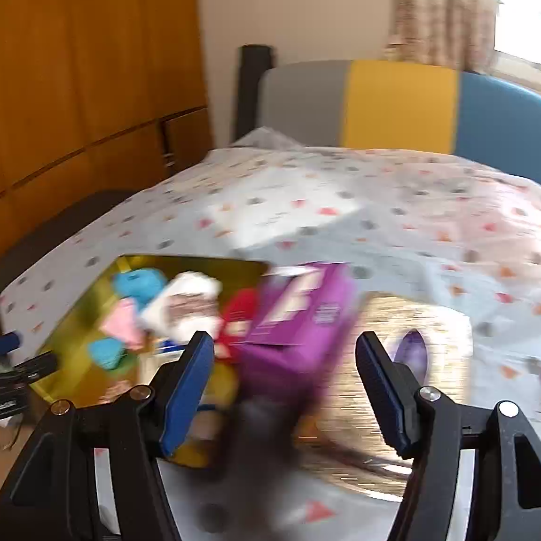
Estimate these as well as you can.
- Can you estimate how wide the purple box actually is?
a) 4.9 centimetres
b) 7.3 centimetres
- b
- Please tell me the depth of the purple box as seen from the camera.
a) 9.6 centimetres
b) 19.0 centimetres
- b
